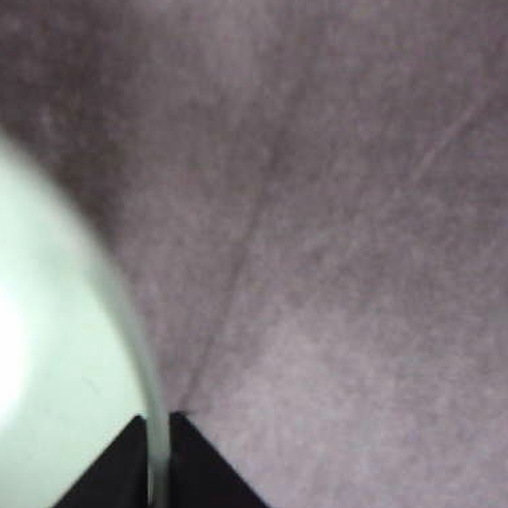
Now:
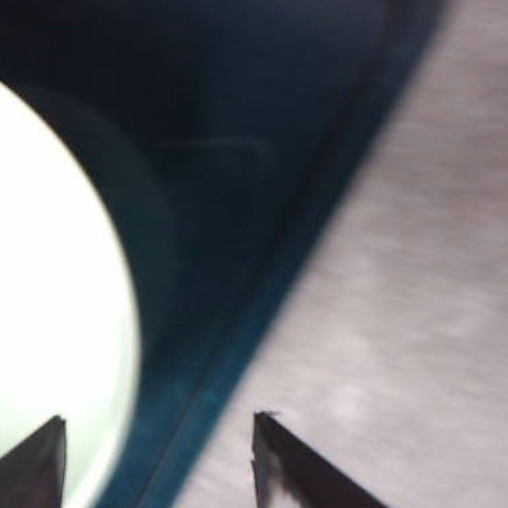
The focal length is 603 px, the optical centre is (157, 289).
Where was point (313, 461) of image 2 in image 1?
on the gripper
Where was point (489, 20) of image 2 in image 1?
out of view
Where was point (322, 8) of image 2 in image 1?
out of view
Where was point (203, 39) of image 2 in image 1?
out of view
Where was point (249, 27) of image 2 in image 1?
out of view
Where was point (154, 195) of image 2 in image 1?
out of view
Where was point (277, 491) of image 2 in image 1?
on the gripper
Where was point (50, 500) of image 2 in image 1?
on the gripper
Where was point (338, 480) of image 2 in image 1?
on the gripper
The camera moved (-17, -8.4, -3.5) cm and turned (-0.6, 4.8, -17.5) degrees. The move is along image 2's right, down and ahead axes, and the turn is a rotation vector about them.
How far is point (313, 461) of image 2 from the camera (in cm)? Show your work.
In image 1: it moves with the camera, so can't triangulate
Depth by eye ≈ 10.3 cm
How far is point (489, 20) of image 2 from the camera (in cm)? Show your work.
In image 1: out of view, so can't triangulate
Depth by eye ≈ 16.5 cm
